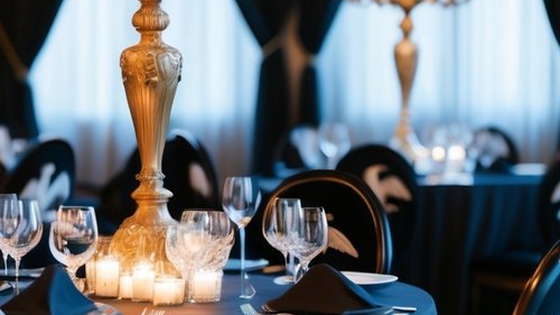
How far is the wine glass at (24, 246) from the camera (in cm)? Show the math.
Endpoints: (29, 198), (15, 293)
Physical size ≈ 22.2 cm
Apparent size = √((29 − 15)² + (293 − 198)²) = 96 px
Focal length ≈ 1600 px
Distance from the camera = focal length × physical size ÷ apparent size = 1600 × 22.2 ÷ 96 = 370.0 cm
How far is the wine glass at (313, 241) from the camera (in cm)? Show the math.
Endpoints: (305, 207), (302, 276)
Physical size ≈ 16.5 cm
Apparent size = √((305 − 302)² + (276 − 207)²) = 69 px
Distance from the camera = focal length × physical size ÷ apparent size = 1600 × 16.5 ÷ 69 = 382.6 cm
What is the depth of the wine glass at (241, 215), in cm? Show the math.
Endpoints: (240, 175), (240, 297)
Physical size ≈ 29.6 cm
Apparent size = 297 − 175 = 122 px
Distance from the camera = focal length × physical size ÷ apparent size = 1600 × 29.6 ÷ 122 = 388.2 cm
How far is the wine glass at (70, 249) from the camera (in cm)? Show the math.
Endpoints: (74, 206), (74, 283)
Physical size ≈ 18.1 cm
Apparent size = 283 − 206 = 77 px
Distance from the camera = focal length × physical size ÷ apparent size = 1600 × 18.1 ÷ 77 = 376.1 cm
